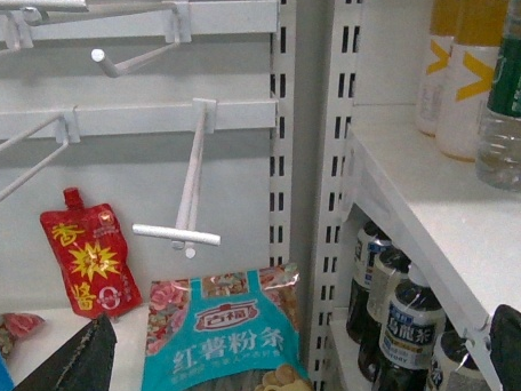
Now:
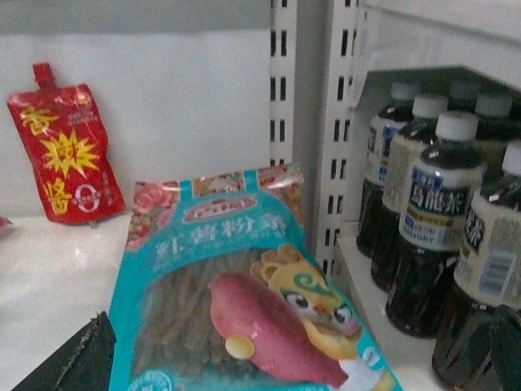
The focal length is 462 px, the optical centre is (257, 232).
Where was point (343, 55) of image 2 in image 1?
[333, 175]
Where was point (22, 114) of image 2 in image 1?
[53, 229]
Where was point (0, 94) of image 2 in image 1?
[34, 211]
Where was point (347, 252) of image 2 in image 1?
[338, 335]
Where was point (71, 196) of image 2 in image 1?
[95, 296]
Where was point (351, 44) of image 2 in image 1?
[340, 167]
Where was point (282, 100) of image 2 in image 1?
[280, 210]
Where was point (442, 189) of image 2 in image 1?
[413, 325]
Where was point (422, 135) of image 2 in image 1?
[398, 265]
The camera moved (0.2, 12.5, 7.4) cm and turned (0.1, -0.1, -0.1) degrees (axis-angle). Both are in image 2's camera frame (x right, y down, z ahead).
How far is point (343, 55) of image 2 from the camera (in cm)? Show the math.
Match in image 1: (333, 175)
Lens distortion: small
Corrected for the turn = (333, 175) rotated by (-0.1, 0.1, 0.1) degrees = (334, 176)
Disparity in y = 176 - 55 = 121 px
Pixels from centre = 176 - 232 = -56 px
Depth = (focal length * move down - pixels from centre * move ahead) / disparity = (462 * 12.5 - (-56) * 7.4) / 121 = (5775 - (-414.4)) / 121 = 6189.4 / 121 = 51.2 cm
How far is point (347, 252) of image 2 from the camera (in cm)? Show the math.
Match in image 1: (338, 335)
Lens distortion: small
Corrected for the turn = (338, 335) rotated by (-0.1, 0.1, 0.1) degrees = (339, 336)
Disparity in y = 336 - 252 = 84 px
Pixels from centre = 336 - 232 = 104 px
Depth = (focal length * move down - pixels from centre * move ahead) / disparity = (462 * 12.5 - 104 * 7.4) / 84 = (5775 - 769.6) / 84 = 5005.4 / 84 = 59.6 cm
